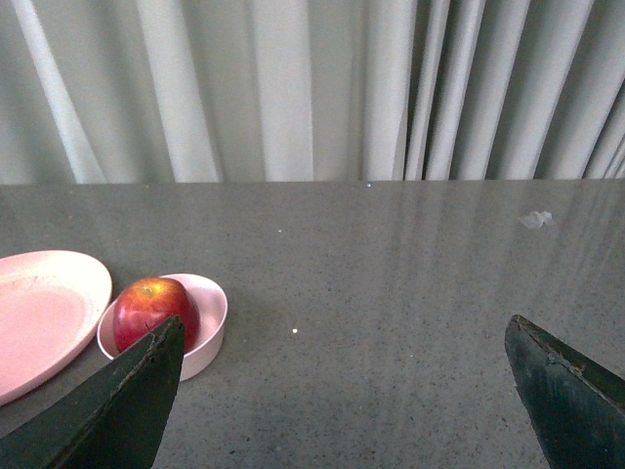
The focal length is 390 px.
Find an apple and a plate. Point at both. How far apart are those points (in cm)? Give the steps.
Apple: at (151, 309), depth ≈ 34.2 cm
Plate: at (44, 317), depth ≈ 43.1 cm
Difference in the image plane ≈ 16.1 cm
Depth difference = 43.1 - 34.2 = 8.9 cm
Total distance = sqrt(difference in the image plane^2 + depth difference^2) = sqrt(16.1^2 + 8.9^2) = 18.4 cm
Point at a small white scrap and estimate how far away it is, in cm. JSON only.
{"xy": [536, 220], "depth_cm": 60.6}
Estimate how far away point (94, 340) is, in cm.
40.5
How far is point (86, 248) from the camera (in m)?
0.552
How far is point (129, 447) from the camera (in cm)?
7.6
